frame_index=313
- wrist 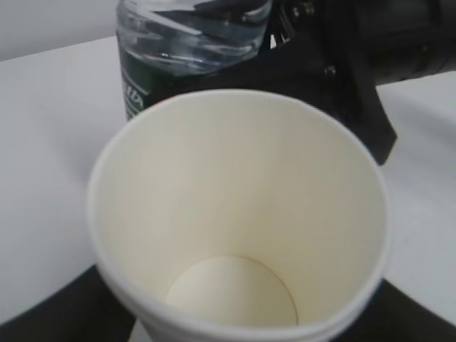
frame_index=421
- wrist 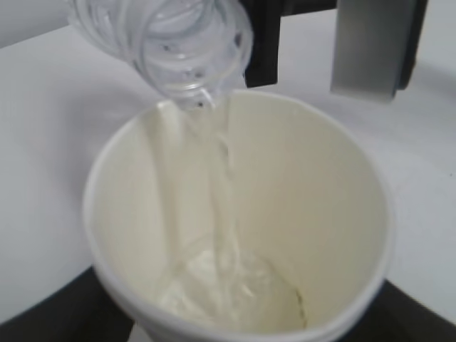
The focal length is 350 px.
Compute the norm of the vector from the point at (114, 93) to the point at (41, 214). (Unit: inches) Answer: 5.3 inches
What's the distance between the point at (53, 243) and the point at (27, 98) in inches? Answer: 6.3 inches
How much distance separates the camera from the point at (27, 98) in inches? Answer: 12.0 inches
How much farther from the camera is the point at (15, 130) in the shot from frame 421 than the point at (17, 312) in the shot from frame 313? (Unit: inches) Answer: 3.7 inches
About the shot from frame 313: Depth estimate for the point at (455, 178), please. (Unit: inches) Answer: 12.2 inches
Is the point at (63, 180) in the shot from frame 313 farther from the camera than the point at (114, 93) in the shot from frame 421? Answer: No
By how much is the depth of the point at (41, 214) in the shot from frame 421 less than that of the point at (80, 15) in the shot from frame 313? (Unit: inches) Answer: 7.7 inches
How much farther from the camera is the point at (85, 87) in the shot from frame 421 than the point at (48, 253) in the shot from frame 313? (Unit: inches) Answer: 4.5 inches
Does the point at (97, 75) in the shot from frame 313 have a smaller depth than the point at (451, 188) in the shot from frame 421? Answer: No
